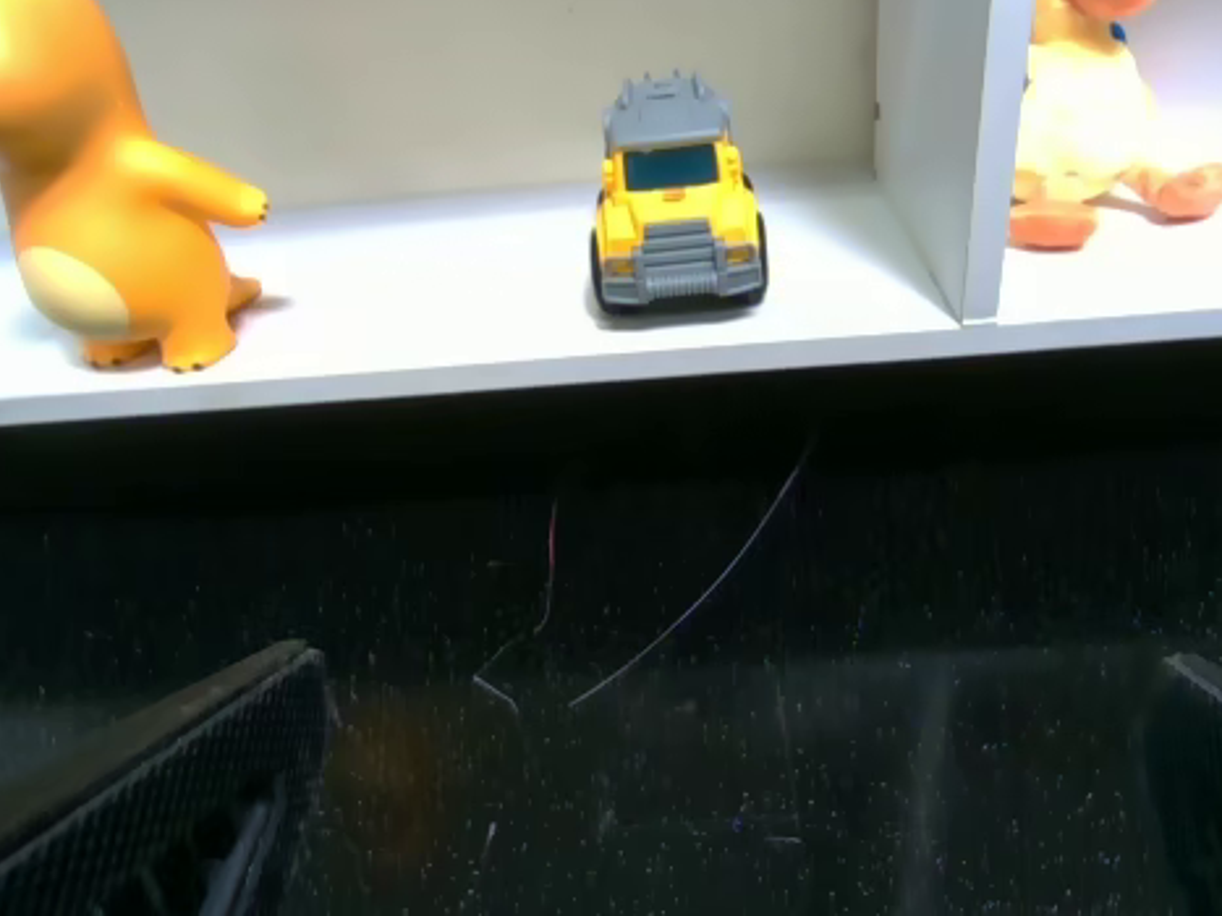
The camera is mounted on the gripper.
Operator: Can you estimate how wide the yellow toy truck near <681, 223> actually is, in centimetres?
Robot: About 5.0 centimetres
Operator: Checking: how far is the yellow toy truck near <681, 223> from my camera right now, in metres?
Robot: About 0.265 metres
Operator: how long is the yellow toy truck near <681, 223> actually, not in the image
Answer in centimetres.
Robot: About 7.2 centimetres
